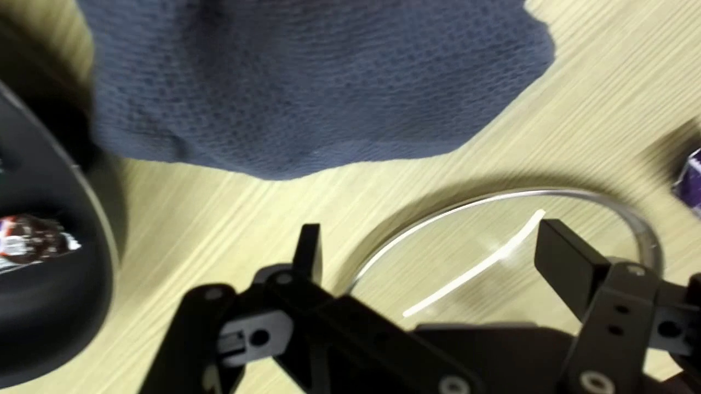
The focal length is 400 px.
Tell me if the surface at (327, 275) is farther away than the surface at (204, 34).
Yep

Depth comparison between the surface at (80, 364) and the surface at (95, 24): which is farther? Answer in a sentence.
Of the two, the surface at (80, 364) and the surface at (95, 24), the farther is the surface at (80, 364).

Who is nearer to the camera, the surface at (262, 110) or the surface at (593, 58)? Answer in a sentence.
Of the surface at (593, 58) and the surface at (262, 110), the one nearer the lens is the surface at (262, 110).

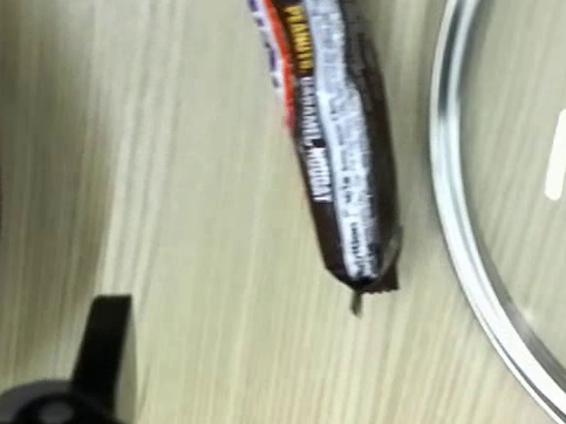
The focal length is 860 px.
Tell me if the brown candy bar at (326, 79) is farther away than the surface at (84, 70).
Nope

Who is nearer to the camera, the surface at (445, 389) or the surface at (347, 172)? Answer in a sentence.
Of the surface at (347, 172) and the surface at (445, 389), the one nearer the lens is the surface at (347, 172).

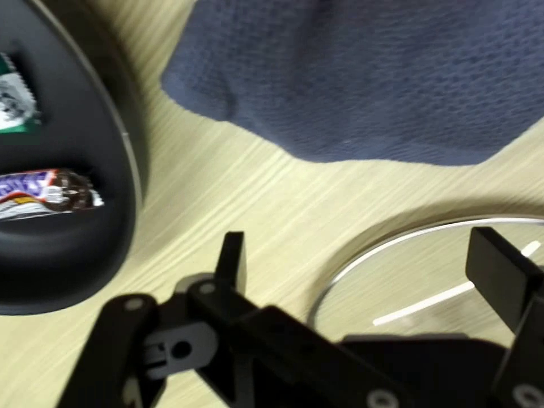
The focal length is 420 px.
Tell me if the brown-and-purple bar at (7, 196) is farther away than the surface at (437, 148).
Yep

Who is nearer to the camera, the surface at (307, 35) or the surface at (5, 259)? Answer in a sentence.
Of the surface at (5, 259) and the surface at (307, 35), the one nearer the lens is the surface at (307, 35).

